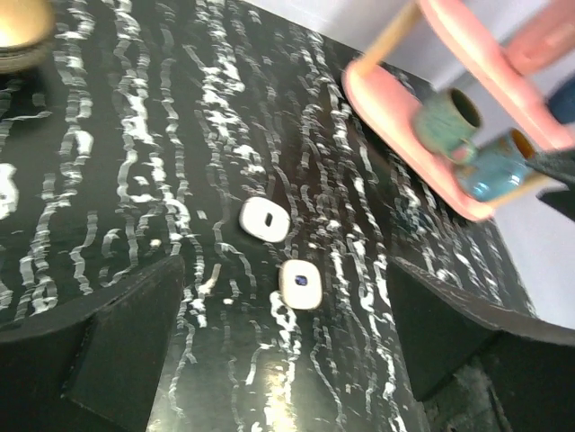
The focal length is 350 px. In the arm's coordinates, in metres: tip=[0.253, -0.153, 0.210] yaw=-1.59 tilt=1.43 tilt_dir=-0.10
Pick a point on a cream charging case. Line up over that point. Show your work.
Cream charging case: pixel (264, 220)
Spot straight below the gripper: (163, 344)
Offset right in the image ≈ 0.077 m
Offset up in the image ≈ 0.136 m
Image right, in the arm's axes = (cos(yaw), sin(yaw)) = (cos(-1.59), sin(-1.59)) = (-0.019, -1.000)
Image up, in the arm's axes = (-sin(yaw), cos(yaw)) = (1.000, -0.019)
Move = offset right × image right + offset up × image up = 0.077 × (-0.019, -1.000) + 0.136 × (1.000, -0.019) = (0.135, -0.080) m
New position = tip + move = (0.253, -0.153) + (0.135, -0.080) = (0.388, -0.233) m
Length of the move = √(0.135² + (-0.080)²) = 0.157 m
Lined up before the move (within 0.02 m)? 0.157 ≥ 0.02, so no
